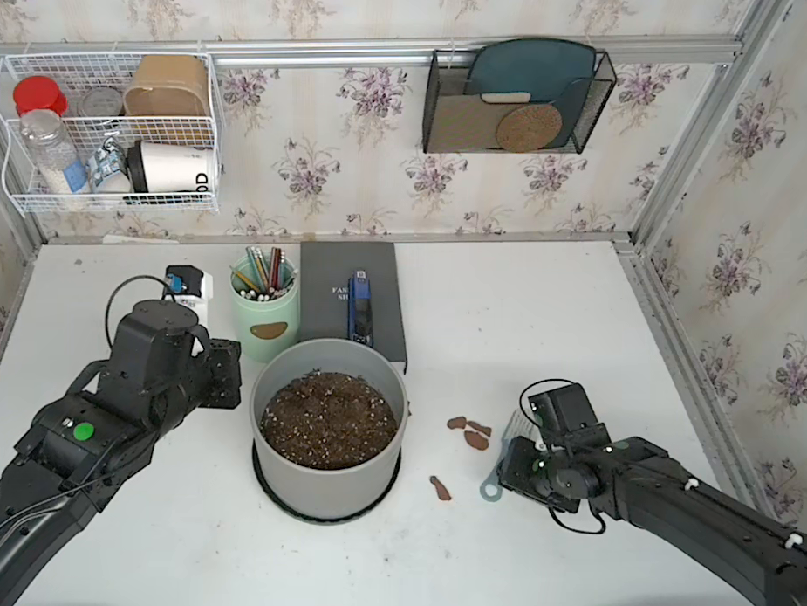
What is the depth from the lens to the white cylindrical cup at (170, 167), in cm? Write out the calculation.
Edges: (123, 167), (218, 167)
True span ~ 13.7 cm
Span in the image = 218 - 123 = 95 px
Focal length ~ 640 px
Depth = focal length * true span / span in the image = 640 * 13.7 / 95 = 92.3 cm
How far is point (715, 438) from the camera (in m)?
0.989
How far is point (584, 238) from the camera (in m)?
1.270
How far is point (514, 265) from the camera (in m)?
1.192
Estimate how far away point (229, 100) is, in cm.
105.7
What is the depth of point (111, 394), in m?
0.532
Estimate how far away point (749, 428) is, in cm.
100.7
